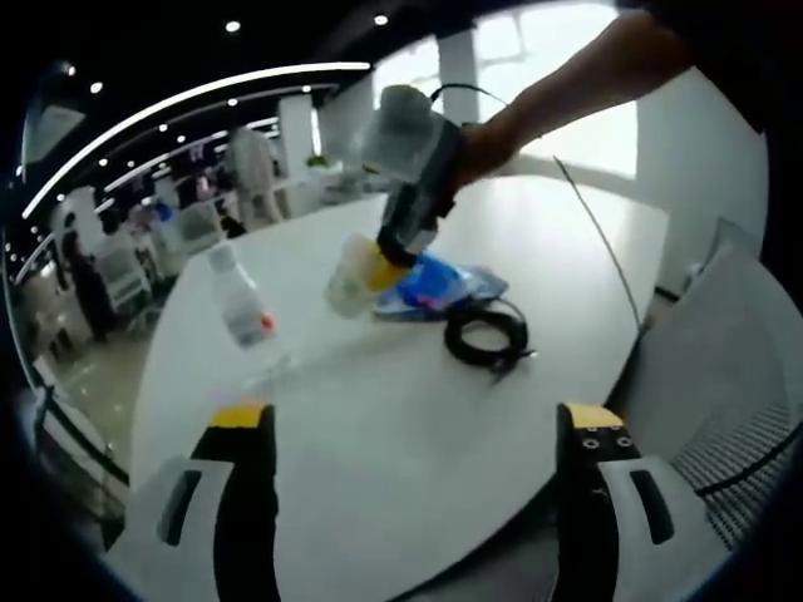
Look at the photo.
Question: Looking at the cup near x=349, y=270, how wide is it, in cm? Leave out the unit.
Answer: 5.9

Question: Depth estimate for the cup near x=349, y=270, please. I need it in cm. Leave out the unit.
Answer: 28.3

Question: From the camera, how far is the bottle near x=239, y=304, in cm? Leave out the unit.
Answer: 23.6

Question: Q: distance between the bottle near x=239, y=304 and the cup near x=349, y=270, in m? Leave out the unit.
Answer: 0.127

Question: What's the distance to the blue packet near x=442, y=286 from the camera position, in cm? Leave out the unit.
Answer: 37.9

